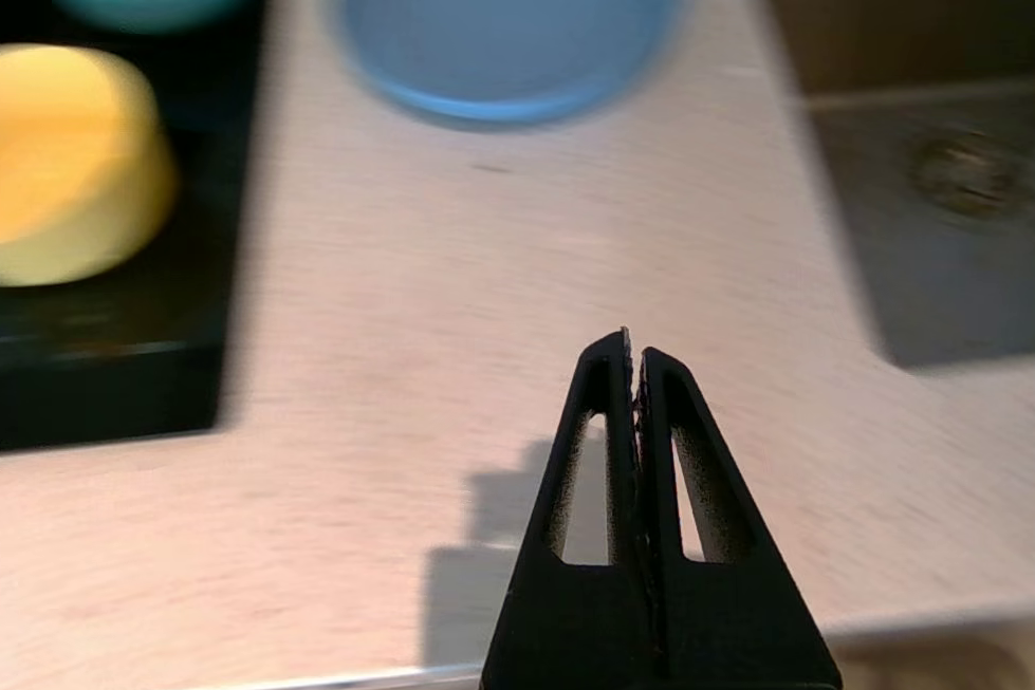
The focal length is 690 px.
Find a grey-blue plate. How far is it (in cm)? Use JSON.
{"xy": [506, 54], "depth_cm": 38.4}
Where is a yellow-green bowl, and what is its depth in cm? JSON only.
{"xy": [20, 165], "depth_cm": 33.6}
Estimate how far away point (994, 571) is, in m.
0.268
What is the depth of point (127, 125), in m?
0.333
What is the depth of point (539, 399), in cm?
30.0
